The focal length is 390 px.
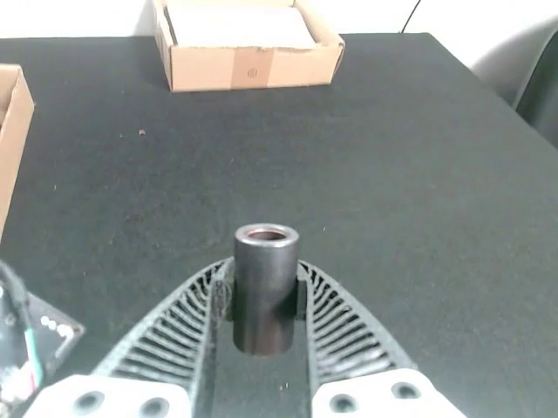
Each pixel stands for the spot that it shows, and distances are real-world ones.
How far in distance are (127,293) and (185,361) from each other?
0.20m

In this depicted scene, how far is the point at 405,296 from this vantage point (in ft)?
1.01

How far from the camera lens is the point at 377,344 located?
0.09 m

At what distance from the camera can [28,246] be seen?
11.03 inches

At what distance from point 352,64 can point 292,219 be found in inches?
11.08

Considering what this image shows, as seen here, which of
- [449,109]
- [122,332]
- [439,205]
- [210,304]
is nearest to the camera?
[210,304]

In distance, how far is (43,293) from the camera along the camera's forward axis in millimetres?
260

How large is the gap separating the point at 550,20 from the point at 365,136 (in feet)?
1.76

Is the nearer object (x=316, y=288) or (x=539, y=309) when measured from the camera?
(x=316, y=288)

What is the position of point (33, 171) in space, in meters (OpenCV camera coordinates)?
(-0.194, -0.025, 0.320)

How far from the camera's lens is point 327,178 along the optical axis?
0.38m

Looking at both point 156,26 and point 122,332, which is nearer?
point 122,332

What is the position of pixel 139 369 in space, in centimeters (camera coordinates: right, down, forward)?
(-2.9, 3.6, 8.4)

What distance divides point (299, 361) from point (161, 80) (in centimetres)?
31.6

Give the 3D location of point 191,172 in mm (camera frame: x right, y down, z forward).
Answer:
(-74, -26, 348)

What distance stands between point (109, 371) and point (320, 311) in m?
0.05

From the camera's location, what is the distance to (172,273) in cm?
28.5

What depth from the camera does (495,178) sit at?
1.372ft

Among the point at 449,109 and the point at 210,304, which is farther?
the point at 449,109

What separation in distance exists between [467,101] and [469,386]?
1.202ft

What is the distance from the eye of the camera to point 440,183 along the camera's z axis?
0.40m

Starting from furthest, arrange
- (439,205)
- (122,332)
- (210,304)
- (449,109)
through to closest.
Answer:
(449,109) > (439,205) > (122,332) > (210,304)

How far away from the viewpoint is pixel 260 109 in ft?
1.39
